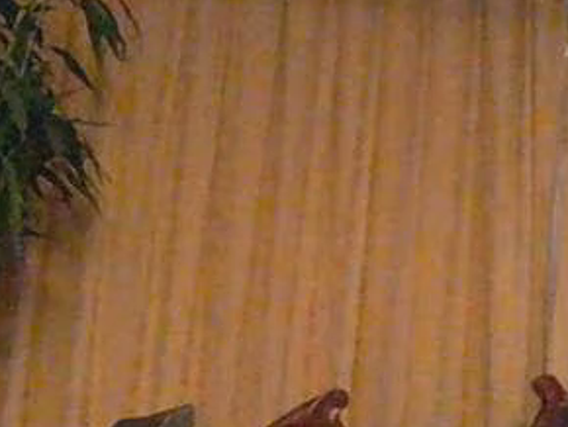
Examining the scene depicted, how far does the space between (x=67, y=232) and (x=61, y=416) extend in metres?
0.602

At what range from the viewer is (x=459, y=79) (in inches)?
103.98

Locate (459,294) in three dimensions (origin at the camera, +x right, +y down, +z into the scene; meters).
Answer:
(0.590, 0.273, 2.536)

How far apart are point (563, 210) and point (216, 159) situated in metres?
1.189

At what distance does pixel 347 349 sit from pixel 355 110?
811 mm

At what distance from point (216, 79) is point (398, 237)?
82.6cm

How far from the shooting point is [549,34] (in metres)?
2.645

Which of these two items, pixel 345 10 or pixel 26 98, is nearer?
pixel 26 98

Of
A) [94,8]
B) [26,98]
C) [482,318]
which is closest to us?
[26,98]

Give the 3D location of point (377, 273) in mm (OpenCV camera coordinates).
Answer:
(315, 201, 2557)

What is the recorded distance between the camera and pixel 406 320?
2.533 metres

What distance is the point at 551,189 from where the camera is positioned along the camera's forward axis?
8.428ft

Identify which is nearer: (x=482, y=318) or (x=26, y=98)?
(x=26, y=98)

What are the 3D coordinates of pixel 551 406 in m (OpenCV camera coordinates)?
(0.701, 0.506, 1.948)

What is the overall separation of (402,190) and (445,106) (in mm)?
332

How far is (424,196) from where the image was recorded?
2.585 m

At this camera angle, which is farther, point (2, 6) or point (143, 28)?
point (143, 28)

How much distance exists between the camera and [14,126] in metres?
1.977

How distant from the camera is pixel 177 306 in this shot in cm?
257.3

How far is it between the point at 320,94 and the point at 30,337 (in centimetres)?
125.6

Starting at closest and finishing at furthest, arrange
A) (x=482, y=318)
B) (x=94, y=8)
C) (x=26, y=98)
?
(x=26, y=98)
(x=94, y=8)
(x=482, y=318)

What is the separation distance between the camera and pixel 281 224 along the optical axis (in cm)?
259.1

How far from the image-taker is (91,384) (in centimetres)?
254.5
